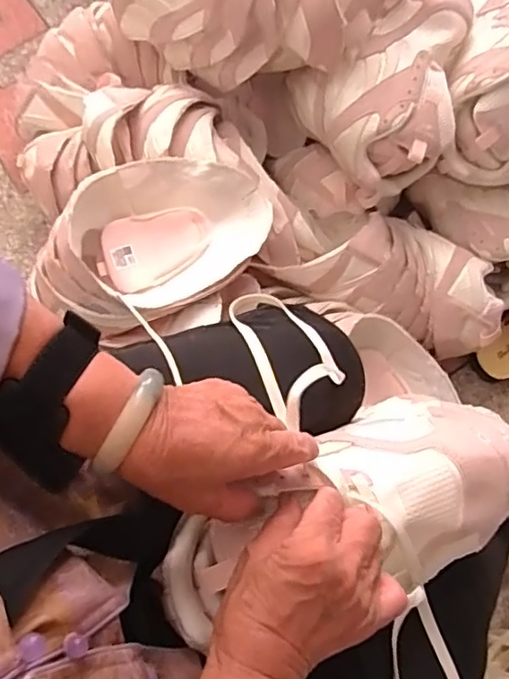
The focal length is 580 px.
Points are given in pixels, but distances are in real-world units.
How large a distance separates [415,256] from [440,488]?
1.370 feet

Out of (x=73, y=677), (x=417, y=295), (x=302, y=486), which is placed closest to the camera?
(x=73, y=677)

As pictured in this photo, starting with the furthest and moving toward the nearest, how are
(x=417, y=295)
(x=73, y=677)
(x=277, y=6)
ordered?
(x=417, y=295), (x=277, y=6), (x=73, y=677)

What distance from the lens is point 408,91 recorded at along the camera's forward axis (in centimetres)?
65.3

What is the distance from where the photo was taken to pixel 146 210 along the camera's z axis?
0.685 m

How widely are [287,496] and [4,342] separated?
0.190m

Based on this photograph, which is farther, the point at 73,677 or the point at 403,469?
the point at 403,469

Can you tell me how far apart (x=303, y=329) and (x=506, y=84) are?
405 millimetres

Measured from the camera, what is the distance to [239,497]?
0.330 m

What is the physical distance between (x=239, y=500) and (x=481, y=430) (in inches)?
7.08

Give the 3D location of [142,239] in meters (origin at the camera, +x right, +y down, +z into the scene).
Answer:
(-0.129, -0.111, 0.684)

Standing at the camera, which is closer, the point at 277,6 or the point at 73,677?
the point at 73,677

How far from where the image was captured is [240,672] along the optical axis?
27.6 centimetres

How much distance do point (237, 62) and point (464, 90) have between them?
0.260 m

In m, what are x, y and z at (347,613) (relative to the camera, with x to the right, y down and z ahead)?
(0.049, 0.146, 0.293)

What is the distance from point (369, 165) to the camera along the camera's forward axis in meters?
0.685

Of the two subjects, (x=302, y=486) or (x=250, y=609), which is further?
(x=302, y=486)

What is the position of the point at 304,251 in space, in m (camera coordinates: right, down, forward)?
(0.062, -0.103, 0.726)

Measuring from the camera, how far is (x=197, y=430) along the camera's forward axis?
0.306 meters

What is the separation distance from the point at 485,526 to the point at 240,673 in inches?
7.53

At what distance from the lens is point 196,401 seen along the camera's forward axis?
321 millimetres

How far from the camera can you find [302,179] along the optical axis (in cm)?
80.5

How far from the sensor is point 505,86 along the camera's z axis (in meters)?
0.651
